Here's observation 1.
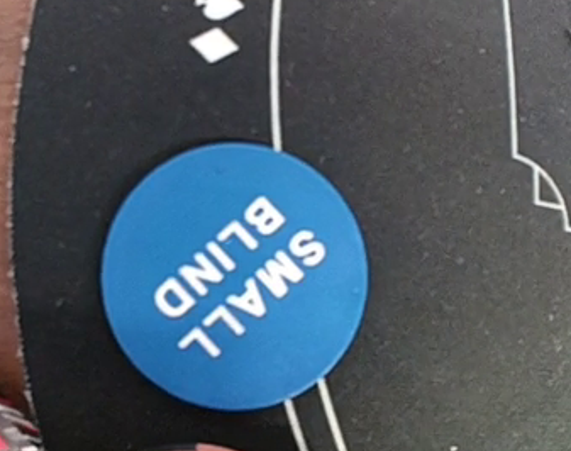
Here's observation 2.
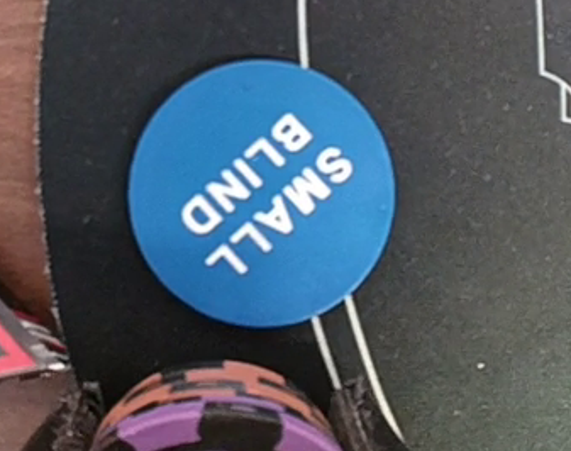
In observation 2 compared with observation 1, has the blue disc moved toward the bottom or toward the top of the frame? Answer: toward the top
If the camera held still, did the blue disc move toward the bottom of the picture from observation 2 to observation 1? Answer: yes
